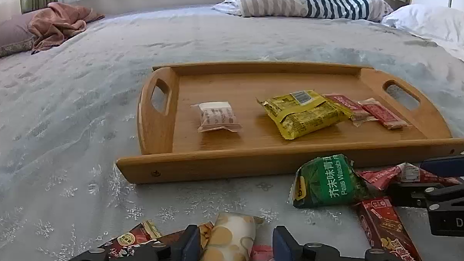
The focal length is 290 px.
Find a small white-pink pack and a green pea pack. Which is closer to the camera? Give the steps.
Small white-pink pack: pixel (216, 116), depth ~ 27.6 cm
Green pea pack: pixel (329, 181), depth ~ 21.2 cm
Depths: 21.2 < 27.6
Closer: green pea pack
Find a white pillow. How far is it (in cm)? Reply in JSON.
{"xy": [451, 29], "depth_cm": 90.5}
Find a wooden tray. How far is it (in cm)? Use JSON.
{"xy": [240, 164], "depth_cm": 22.9}
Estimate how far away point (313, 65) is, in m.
0.436
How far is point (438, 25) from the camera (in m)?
0.960
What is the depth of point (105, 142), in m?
0.272
